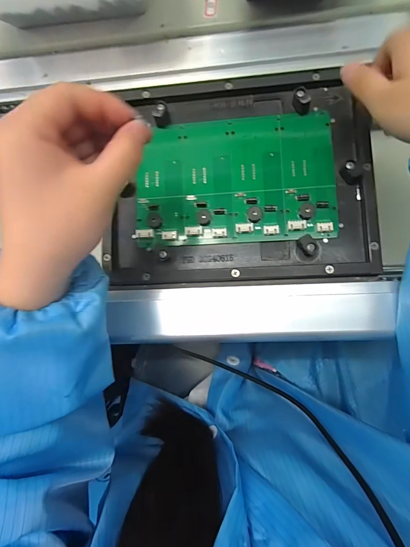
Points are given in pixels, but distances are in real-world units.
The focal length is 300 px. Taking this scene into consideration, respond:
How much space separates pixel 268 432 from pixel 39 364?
0.841 feet

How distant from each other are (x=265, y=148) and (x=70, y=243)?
199 mm

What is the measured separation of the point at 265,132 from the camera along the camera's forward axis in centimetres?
27.9

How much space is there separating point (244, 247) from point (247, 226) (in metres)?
0.019

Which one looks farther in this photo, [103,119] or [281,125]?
[281,125]

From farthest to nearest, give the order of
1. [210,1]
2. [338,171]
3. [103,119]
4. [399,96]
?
1. [210,1]
2. [338,171]
3. [399,96]
4. [103,119]

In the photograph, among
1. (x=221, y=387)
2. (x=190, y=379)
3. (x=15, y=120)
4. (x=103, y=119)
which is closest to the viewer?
(x=15, y=120)

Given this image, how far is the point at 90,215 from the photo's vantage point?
16.1cm

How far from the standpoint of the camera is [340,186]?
0.263 metres

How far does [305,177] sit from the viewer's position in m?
0.267

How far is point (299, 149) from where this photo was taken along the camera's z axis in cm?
27.2

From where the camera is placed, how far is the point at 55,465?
22.4cm

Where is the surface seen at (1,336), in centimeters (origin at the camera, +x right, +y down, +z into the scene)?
(-9.9, 3.1, 14.7)

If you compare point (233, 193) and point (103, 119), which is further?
point (233, 193)

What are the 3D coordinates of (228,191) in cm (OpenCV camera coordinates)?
(2.2, -7.6, 27.5)

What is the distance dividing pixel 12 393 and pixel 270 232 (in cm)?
21.7

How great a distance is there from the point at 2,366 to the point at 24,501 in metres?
0.096

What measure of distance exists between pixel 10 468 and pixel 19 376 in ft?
0.279

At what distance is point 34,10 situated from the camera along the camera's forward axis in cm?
28.8

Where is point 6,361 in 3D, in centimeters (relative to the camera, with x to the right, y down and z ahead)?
(-10.6, 4.7, 16.2)

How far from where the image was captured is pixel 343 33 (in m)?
0.295

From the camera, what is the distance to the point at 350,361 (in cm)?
43.2

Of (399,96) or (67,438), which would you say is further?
(67,438)
